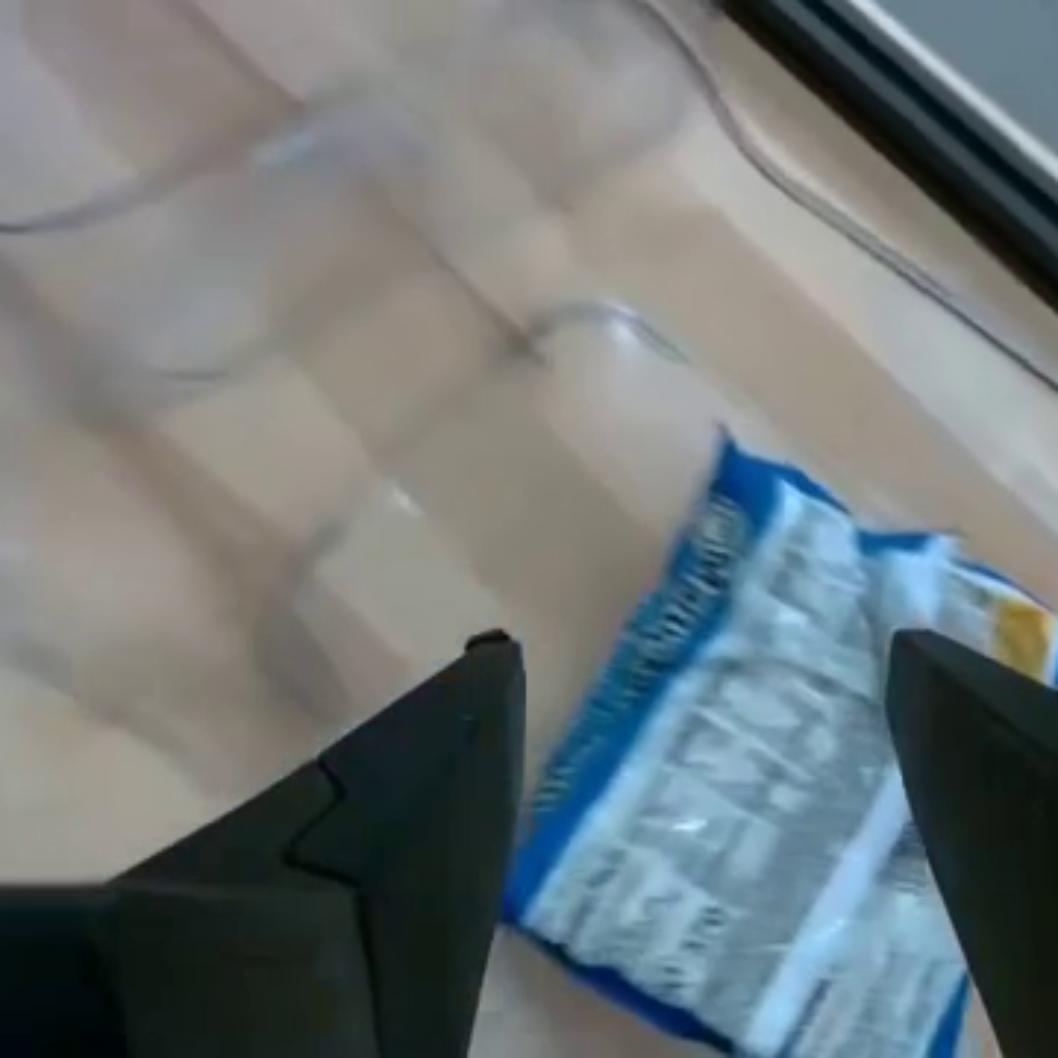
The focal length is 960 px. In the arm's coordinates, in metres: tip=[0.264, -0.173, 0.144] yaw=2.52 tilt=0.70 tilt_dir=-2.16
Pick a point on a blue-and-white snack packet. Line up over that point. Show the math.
Blue-and-white snack packet: at (806, 771)
Spot straight below the gripper: (702, 771)
Error right in the image: about 0.023 m
Error up in the image: about 0.000 m
Image right, in the arm's axes = (cos(yaw), sin(yaw)) = (cos(2.52), sin(2.52)) = (-0.813, 0.582)
Image up, in the arm's axes = (-sin(yaw), cos(yaw)) = (-0.582, -0.813)
Move = error right * image right + error up * image up = 0.023 * (-0.813, 0.582) + 0.000 * (-0.582, -0.813) = (-0.019, 0.013) m
Target = tip + move = (0.264, -0.173) + (-0.019, 0.013) = (0.245, -0.160) m
Length of the move = sqrt((-0.019)^2 + 0.013^2) = 0.023 m
Lined up before the move (within 0.02 m)? 0.023 >= 0.02, so no
